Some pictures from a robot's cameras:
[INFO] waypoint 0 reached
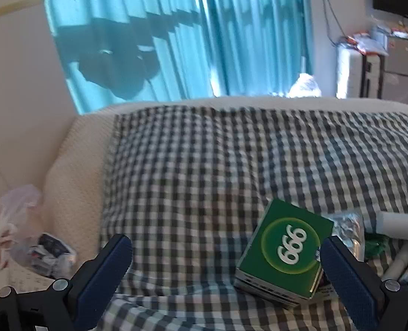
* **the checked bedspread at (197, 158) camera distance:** 15.0 inches
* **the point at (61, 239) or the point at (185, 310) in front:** the point at (185, 310)
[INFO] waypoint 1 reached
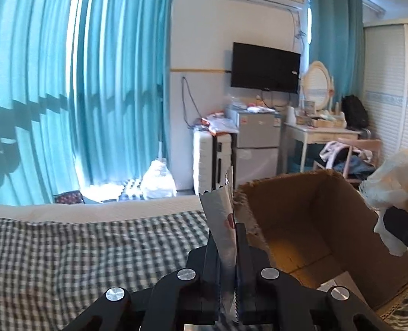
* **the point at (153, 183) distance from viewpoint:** 66.8 inches
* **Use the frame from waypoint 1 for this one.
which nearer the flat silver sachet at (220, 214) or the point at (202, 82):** the flat silver sachet at (220, 214)
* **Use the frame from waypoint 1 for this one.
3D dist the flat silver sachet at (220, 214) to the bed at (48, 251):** 19.4 inches
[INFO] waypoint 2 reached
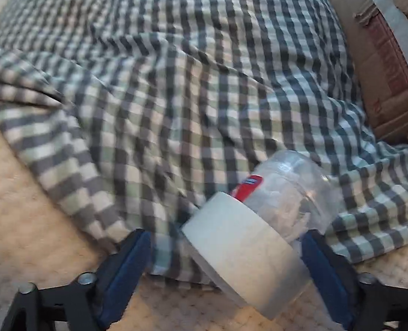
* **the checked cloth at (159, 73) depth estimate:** 7.7 inches
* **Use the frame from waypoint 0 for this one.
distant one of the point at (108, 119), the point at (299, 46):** the point at (299, 46)
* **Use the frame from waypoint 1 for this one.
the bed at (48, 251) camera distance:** 15.3 inches
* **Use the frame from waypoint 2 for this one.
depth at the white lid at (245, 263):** 3.7 inches
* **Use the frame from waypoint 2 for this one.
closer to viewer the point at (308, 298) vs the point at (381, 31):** the point at (308, 298)
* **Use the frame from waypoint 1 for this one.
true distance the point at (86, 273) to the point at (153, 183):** 52.8 inches
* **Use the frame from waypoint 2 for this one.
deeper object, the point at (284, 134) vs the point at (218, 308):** the point at (284, 134)
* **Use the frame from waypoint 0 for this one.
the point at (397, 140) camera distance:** 11.3 inches
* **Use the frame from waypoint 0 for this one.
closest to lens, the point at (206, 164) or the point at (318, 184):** the point at (318, 184)
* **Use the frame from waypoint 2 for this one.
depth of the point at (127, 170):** 5.5 inches
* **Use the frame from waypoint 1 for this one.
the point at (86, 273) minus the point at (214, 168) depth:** -59.7 inches
